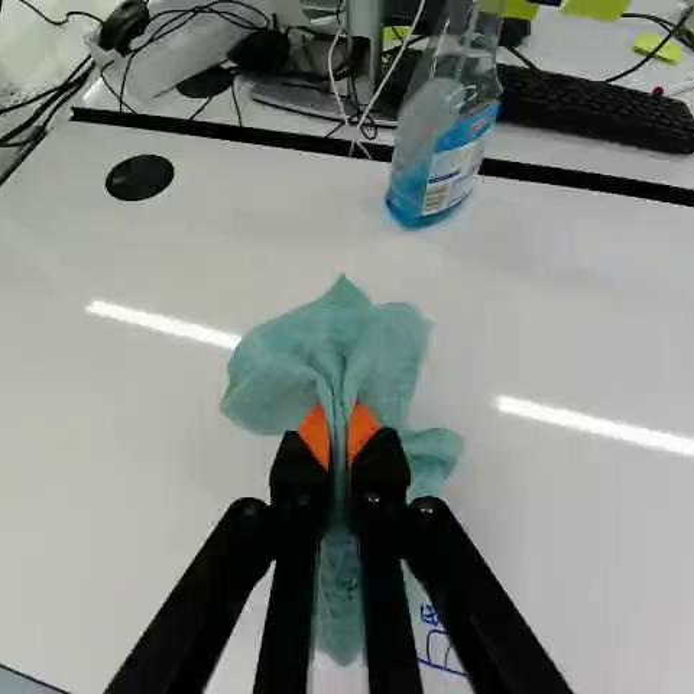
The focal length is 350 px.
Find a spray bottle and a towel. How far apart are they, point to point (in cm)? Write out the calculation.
Spray bottle: at (446, 130), depth ≈ 29.9 cm
Towel: at (344, 349), depth ≈ 18.3 cm
Gap across the image ≈ 21.5 cm
Depth gap = 29.9 - 18.3 = 11.6 cm
Total distance = √(gap across the image² + depth gap²) = √(21.5² + 11.6²) = 24.4 cm
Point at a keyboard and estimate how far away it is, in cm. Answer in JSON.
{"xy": [597, 109], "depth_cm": 43.2}
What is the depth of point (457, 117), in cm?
29.3
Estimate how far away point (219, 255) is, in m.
0.38
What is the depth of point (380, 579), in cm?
9.9
